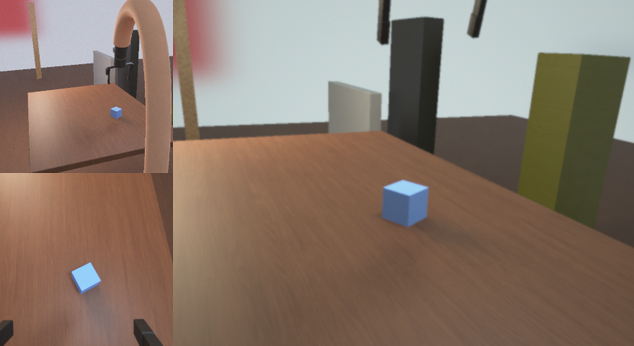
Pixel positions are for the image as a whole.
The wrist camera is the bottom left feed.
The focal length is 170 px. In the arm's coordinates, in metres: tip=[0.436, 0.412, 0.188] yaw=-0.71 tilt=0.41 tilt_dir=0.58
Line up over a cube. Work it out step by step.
Cube: pixel (85, 278)
Going straight down, the gripper lands at: (72, 321)
Offset right in the image ≈ 0.024 m
Offset up in the image ≈ 0.087 m
Image right, in the arm's axes = (cos(yaw), sin(yaw)) = (cos(-0.71), sin(-0.71)) = (0.758, -0.652)
Image up, in the arm's axes = (-sin(yaw), cos(yaw)) = (0.652, 0.758)
Move = offset right · image right + offset up · image up = 0.024 · (0.758, -0.652) + 0.087 · (0.652, 0.758) = (0.075, 0.050) m
Goal = tip + move = (0.436, 0.412) + (0.075, 0.050) = (0.511, 0.462) m
Distance to move = √(0.075² + 0.050²) = 0.090 m
Lined up before the move (within 0.02 m)? 0.090 ≥ 0.02, so no
